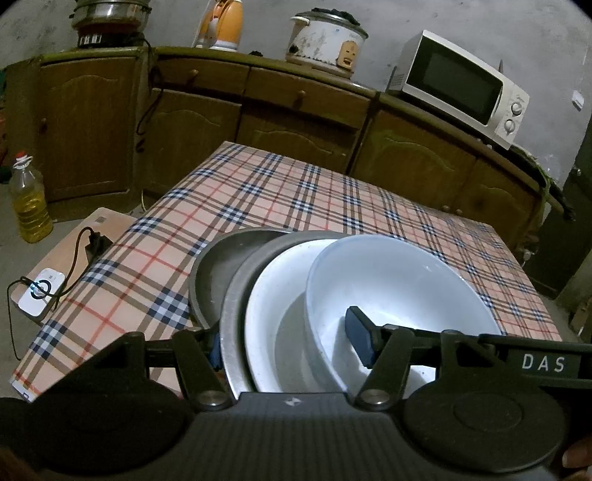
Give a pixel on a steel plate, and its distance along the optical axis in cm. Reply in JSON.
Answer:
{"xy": [237, 296], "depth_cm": 11.9}

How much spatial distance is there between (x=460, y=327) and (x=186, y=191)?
408 mm

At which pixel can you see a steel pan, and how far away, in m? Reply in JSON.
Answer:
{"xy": [218, 266], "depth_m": 0.306}

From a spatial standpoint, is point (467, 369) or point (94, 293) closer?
point (467, 369)

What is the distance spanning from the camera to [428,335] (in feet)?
0.344

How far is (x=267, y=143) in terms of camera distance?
0.823m

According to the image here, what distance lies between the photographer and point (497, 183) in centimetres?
73.4

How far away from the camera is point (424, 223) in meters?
0.605

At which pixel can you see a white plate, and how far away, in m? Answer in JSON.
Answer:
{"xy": [281, 315], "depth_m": 0.130}

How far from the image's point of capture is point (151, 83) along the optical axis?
743mm

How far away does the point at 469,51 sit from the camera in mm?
837

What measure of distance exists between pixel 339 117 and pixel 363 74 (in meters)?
0.529

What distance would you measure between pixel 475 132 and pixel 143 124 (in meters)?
1.183

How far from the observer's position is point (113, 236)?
467mm

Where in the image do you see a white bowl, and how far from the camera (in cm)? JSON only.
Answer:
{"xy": [400, 289], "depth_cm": 17.1}

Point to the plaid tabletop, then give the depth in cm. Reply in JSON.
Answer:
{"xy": [296, 199], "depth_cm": 51.2}

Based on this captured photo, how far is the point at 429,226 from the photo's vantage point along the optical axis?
604 mm

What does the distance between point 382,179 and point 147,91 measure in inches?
34.28

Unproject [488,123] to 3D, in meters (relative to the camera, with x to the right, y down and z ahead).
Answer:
(0.650, -0.435, 0.693)

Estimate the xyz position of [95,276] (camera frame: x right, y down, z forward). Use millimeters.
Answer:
(-212, 26, 236)

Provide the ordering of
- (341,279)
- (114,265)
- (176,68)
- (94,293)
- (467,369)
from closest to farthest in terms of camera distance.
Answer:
(467,369)
(341,279)
(94,293)
(114,265)
(176,68)

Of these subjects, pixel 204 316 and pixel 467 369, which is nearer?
pixel 467 369
